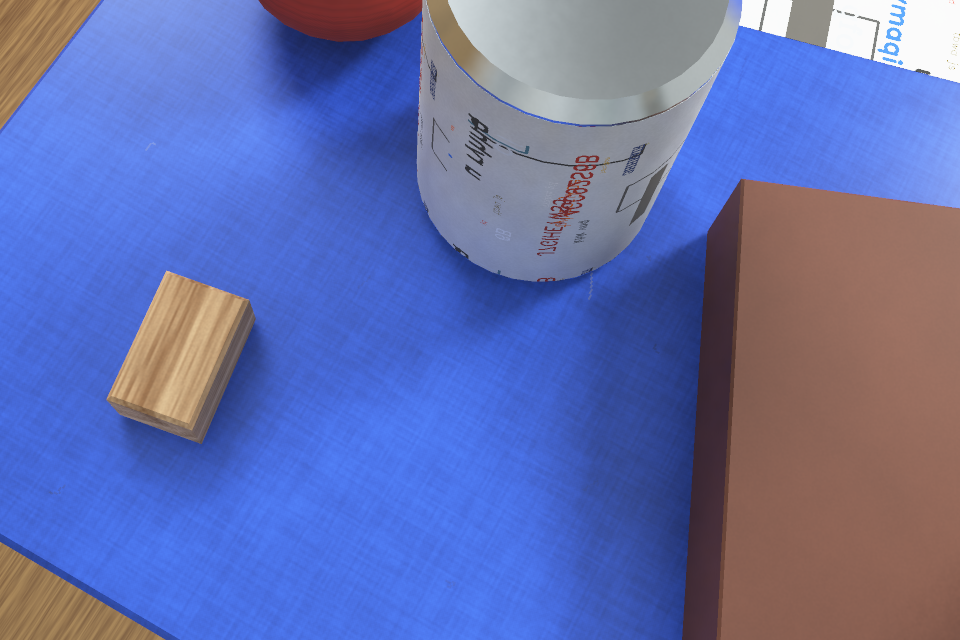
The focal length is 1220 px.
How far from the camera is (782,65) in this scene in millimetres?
399

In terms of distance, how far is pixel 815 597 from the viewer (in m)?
0.305

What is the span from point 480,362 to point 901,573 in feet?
0.425

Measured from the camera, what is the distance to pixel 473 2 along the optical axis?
27.2 centimetres

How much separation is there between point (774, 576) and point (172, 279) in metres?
0.181

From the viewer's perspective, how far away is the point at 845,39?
0.404m

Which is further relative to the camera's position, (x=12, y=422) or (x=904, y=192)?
(x=904, y=192)

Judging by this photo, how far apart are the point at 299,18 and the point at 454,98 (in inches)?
3.67

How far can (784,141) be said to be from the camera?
0.391 meters

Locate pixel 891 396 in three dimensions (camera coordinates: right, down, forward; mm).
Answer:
(109, 20, 323)

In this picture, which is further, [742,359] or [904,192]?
[904,192]

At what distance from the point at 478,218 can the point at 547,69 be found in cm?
7.3

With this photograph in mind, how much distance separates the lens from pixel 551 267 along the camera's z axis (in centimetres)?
35.4

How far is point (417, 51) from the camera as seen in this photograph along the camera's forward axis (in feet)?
1.287

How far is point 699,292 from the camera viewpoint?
0.372m

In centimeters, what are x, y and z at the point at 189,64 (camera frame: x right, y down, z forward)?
(-9.2, -8.1, 38.5)
